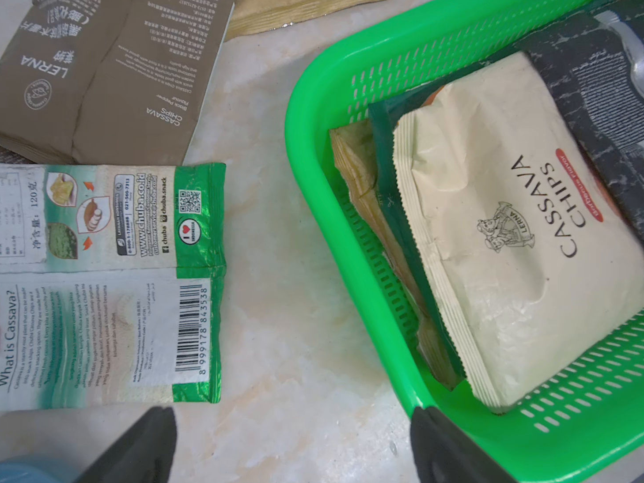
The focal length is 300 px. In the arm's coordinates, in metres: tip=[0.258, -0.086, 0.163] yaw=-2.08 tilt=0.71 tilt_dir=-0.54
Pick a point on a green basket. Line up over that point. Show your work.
Green basket: pixel (626, 392)
Where the gripper would land: (278, 356)
Gap right in the picture ~ 0.197 m
Gap up in the picture ~ -0.012 m
Picture right, in the arm's axes = (cos(yaw), sin(yaw)) = (cos(-2.08), sin(-2.08)) = (-0.487, -0.873)
Picture up, in the arm's axes = (-sin(yaw), cos(yaw)) = (0.873, -0.487)
Move = gap right * picture right + gap up * picture up = 0.197 * (-0.487, -0.873) + (-0.012) * (0.873, -0.487) = (-0.106, -0.166) m
Goal = tip + move = (0.258, -0.086) + (-0.106, -0.166) = (0.152, -0.252) m
Distance to move = sqrt((-0.106)**2 + (-0.166)**2) = 0.197 m
Lined up to begin with (within 0.02 m)? 0.197 >= 0.02, so no
